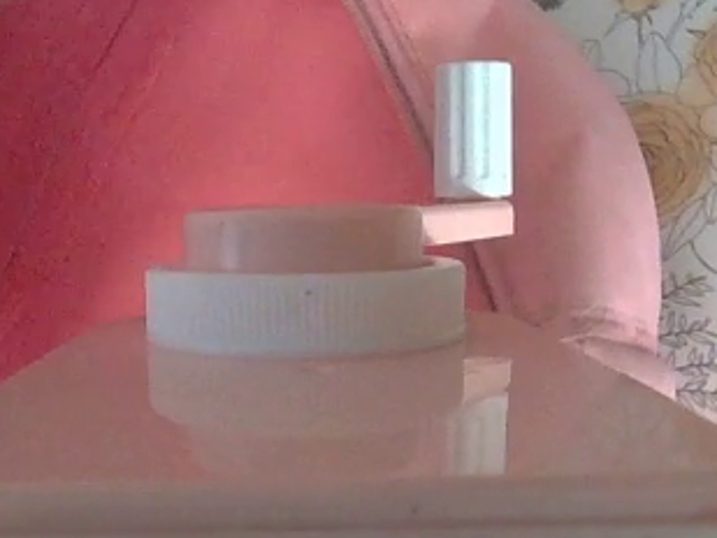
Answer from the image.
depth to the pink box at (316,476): 5.0 cm
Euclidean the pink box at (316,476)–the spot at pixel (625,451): 1.9 cm
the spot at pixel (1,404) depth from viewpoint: 6.6 cm
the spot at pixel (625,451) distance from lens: 5.4 cm
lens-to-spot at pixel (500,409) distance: 6.4 cm
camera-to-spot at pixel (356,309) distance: 7.6 cm
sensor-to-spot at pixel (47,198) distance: 27.2 cm
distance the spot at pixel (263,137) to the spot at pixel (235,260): 18.6 cm
